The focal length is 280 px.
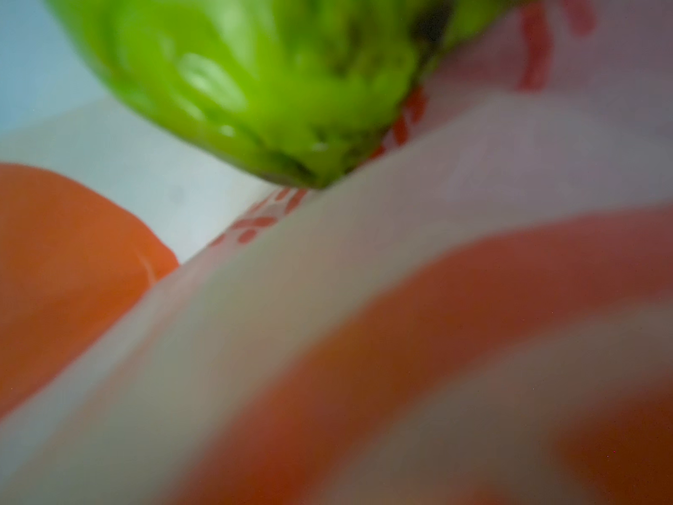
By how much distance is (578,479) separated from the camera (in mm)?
30

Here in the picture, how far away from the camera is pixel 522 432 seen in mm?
34

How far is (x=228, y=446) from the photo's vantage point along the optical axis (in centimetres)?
5.6

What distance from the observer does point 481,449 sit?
1.41 inches

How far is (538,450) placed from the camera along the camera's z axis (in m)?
0.033

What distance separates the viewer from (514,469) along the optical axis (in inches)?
1.36

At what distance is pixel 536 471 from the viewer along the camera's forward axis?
34 mm

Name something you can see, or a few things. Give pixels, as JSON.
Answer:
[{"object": "green round fruit", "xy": [262, 79]}]

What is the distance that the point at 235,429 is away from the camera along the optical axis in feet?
0.180
